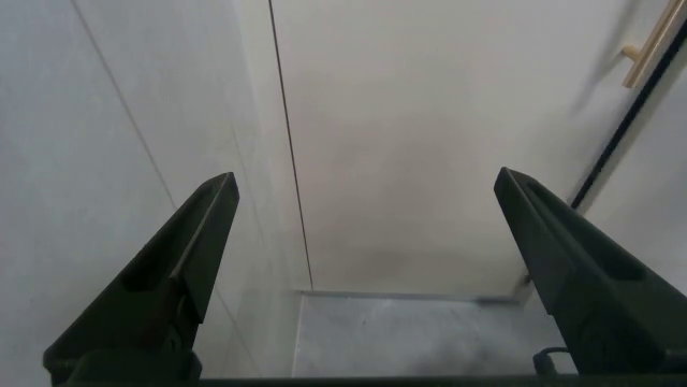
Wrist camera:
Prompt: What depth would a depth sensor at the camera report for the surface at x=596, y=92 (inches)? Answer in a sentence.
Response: By my estimate, the surface at x=596, y=92 is 15.1 inches from the camera.

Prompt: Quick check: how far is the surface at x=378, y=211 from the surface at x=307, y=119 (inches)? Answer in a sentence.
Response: distance from the surface at x=378, y=211 to the surface at x=307, y=119 is roughly 7.1 inches

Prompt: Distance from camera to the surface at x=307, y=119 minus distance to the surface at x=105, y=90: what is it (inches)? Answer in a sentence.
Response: The range offset of the surface at x=307, y=119 beyond the surface at x=105, y=90 is 8.6 inches.

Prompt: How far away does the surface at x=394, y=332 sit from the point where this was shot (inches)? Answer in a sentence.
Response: The range from the camera to the surface at x=394, y=332 is 29.6 inches.

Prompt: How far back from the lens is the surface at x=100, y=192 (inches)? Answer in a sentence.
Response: The estimated depth of the surface at x=100, y=192 from the camera is 6.7 inches.

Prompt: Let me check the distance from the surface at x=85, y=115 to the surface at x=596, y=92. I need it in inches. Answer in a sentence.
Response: The vector from the surface at x=85, y=115 to the surface at x=596, y=92 has a length of 18.3 inches.

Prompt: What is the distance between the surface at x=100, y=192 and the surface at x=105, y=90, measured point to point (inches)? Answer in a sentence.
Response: The surface at x=105, y=90 lies at a distance from the surface at x=100, y=192 of about 1.9 inches.

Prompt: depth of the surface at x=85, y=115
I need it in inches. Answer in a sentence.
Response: From where the picture was taken, the surface at x=85, y=115 is about 6.1 inches away.

